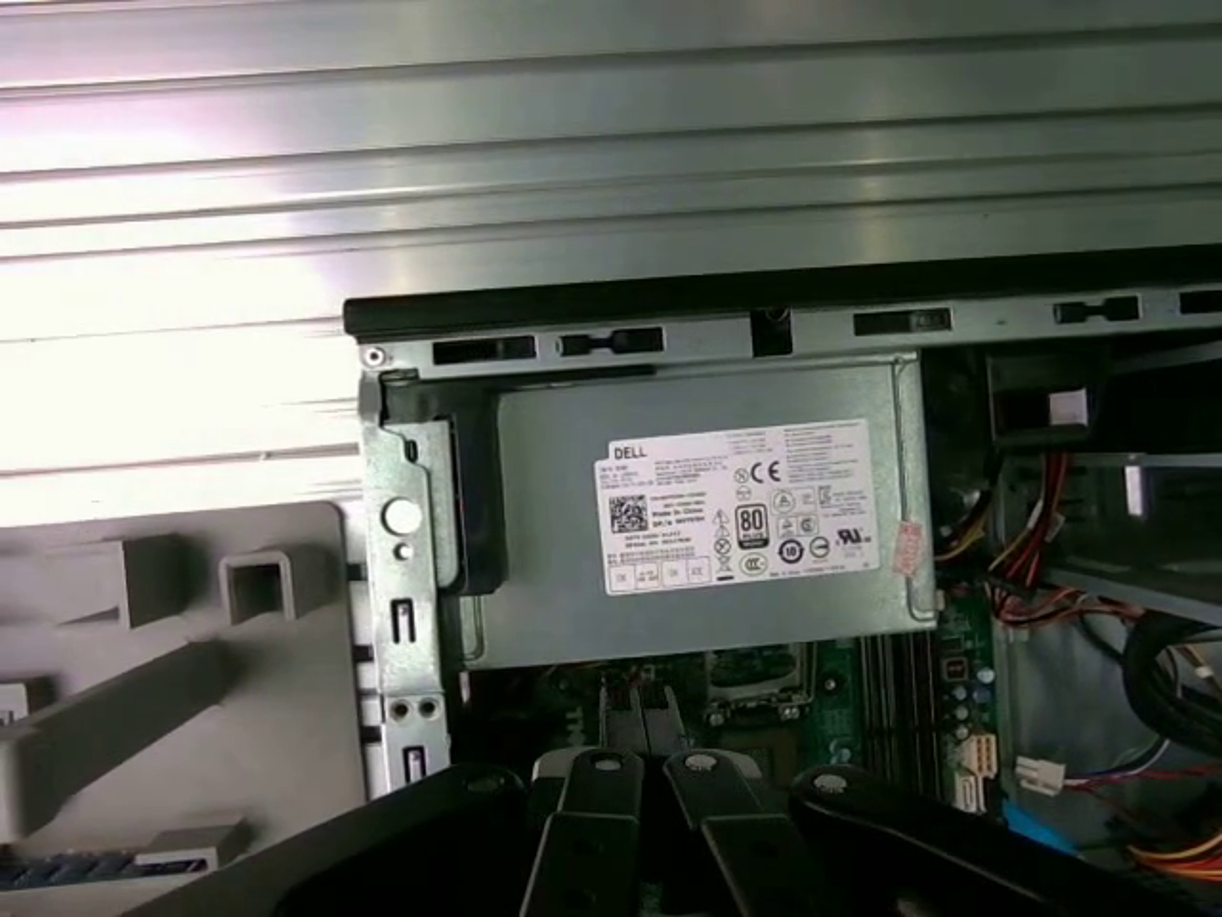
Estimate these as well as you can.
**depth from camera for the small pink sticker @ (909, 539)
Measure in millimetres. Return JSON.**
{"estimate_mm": 214}

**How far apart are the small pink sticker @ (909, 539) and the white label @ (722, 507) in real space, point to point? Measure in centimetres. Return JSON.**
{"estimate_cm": 5.4}

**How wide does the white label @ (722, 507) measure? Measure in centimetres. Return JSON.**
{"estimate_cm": 4.3}

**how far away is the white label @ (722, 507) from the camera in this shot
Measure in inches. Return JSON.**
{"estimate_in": 8.3}

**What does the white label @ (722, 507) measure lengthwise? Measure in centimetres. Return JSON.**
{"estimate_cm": 7.7}

